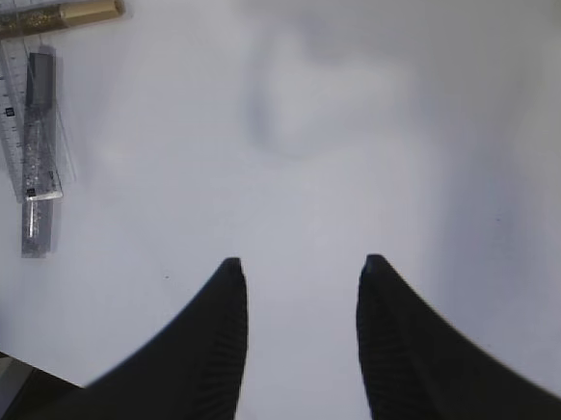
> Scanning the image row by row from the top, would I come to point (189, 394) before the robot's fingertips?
No.
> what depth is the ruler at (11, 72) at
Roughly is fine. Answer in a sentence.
The ruler at (11, 72) sits about 288 millimetres away.
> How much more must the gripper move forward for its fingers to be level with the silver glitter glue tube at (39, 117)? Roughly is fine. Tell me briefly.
Approximately 182 millimetres.
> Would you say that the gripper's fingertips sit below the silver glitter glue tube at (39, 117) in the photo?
Yes.
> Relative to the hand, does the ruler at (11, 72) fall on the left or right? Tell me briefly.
Left!
